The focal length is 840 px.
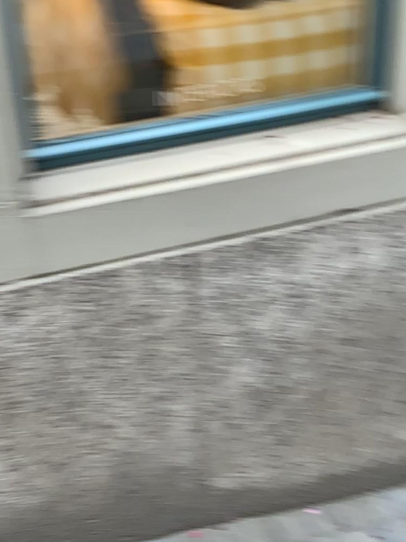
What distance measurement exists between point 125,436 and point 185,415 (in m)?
0.15

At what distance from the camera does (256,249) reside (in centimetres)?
186

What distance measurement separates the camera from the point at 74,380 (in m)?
1.82

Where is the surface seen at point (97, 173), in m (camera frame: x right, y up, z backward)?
(-0.22, 0.20, -1.74)

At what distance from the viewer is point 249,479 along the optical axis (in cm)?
212

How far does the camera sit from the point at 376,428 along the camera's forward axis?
87.0 inches

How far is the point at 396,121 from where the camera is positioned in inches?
77.5

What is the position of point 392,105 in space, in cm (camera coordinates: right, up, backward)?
(44, 39, -201)

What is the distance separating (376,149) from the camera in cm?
189

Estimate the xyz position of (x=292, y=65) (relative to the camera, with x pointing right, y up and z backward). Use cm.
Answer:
(21, 48, -197)

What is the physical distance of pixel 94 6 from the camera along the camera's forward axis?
202 centimetres

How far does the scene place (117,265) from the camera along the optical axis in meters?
1.76

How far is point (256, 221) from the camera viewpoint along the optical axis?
1845mm
